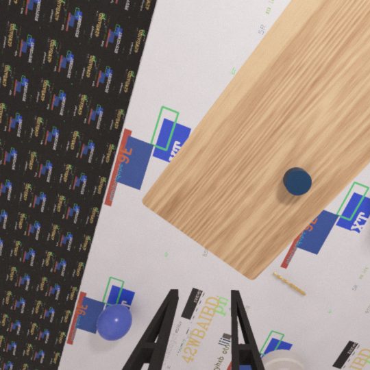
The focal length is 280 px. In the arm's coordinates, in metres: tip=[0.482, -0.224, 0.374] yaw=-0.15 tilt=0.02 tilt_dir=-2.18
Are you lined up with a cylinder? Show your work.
Cylinder: at (297, 181)
Where the gripper would land: (224, 156)
Error right in the picture: about 0.107 m
Error up in the picture: about -0.031 m
Picture right, in the arm's axes = (cos(yaw), sin(yaw)) = (cos(-0.15), sin(-0.15)) = (0.989, -0.149)
Picture up, in the arm's axes = (-sin(yaw), cos(yaw)) = (0.149, 0.989)
Move = error right * picture right + error up * picture up = 0.107 * (0.989, -0.149) + (-0.031) * (0.149, 0.989) = (0.101, -0.047) m
New position = tip + move = (0.482, -0.224) + (0.101, -0.047) = (0.583, -0.271) m
Distance to move = sqrt(0.101^2 + (-0.047)^2) = 0.111 m
Lined up (within 0.02 m)? 0.111 >= 0.02, so no
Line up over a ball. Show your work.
Ball: at (114, 322)
Where the gripper would land: (224, 156)
Error right in the picture: about -0.177 m
Error up in the picture: about -0.266 m
Picture right, in the arm's axes = (cos(yaw), sin(yaw)) = (cos(-0.15), sin(-0.15)) = (0.989, -0.149)
Picture up, in the arm's axes = (-sin(yaw), cos(yaw)) = (0.149, 0.989)
Move = error right * picture right + error up * picture up = -0.177 * (0.989, -0.149) + (-0.266) * (0.149, 0.989) = (-0.215, -0.237) m
New position = tip + move = (0.482, -0.224) + (-0.215, -0.237) = (0.267, -0.461) m
Distance to move = sqrt((-0.215)^2 + (-0.237)^2) = 0.320 m
Lined up to begin with (within 0.02 m)? 0.320 >= 0.02, so no
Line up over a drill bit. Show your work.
Drill bit: at (290, 284)
Where the gripper would land: (224, 156)
Error right in the picture: about 0.114 m
Error up in the picture: about -0.221 m
Picture right, in the arm's axes = (cos(yaw), sin(yaw)) = (cos(-0.15), sin(-0.15)) = (0.989, -0.149)
Picture up, in the arm's axes = (-sin(yaw), cos(yaw)) = (0.149, 0.989)
Move = error right * picture right + error up * picture up = 0.114 * (0.989, -0.149) + (-0.221) * (0.149, 0.989) = (0.080, -0.236) m
New position = tip + move = (0.482, -0.224) + (0.080, -0.236) = (0.562, -0.460) m
Distance to move = sqrt(0.080^2 + (-0.236)^2) = 0.249 m
Lined up to begin with (within 0.02 m)? 0.249 >= 0.02, so no
